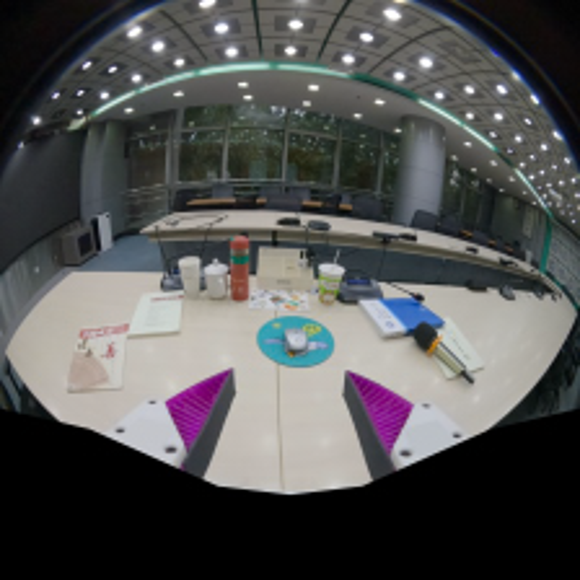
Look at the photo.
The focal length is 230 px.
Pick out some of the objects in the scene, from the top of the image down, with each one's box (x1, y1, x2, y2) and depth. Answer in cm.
- black microphone: [155, 225, 184, 293]; 83.3 cm
- red bottle: [230, 236, 249, 300]; 71.6 cm
- beige box: [256, 246, 313, 290]; 92.2 cm
- white cup: [179, 256, 199, 300]; 72.0 cm
- white lidded mug: [205, 259, 228, 298]; 73.9 cm
- white cup: [318, 264, 344, 306]; 76.2 cm
- white booklet: [129, 290, 184, 337]; 67.1 cm
- white booklet: [249, 290, 308, 311]; 82.2 cm
- blue folder: [381, 298, 443, 334]; 76.4 cm
- teal round mouse pad: [256, 316, 334, 368]; 63.3 cm
- white booklet: [435, 318, 484, 378]; 66.0 cm
- black microphone: [414, 321, 474, 383]; 57.9 cm
- white computer mouse: [285, 329, 308, 355]; 58.3 cm

